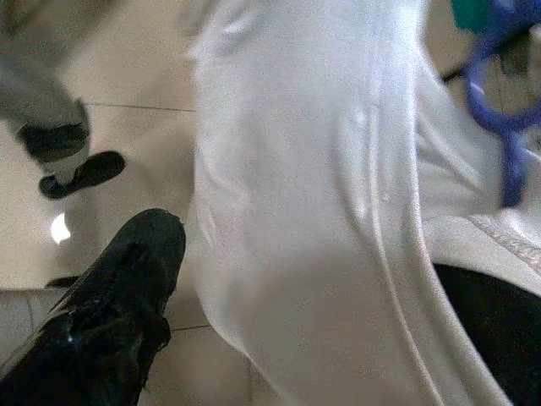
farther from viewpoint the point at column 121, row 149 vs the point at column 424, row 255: point at column 121, row 149
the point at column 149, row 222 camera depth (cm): 8.9
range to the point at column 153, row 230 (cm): 8.4
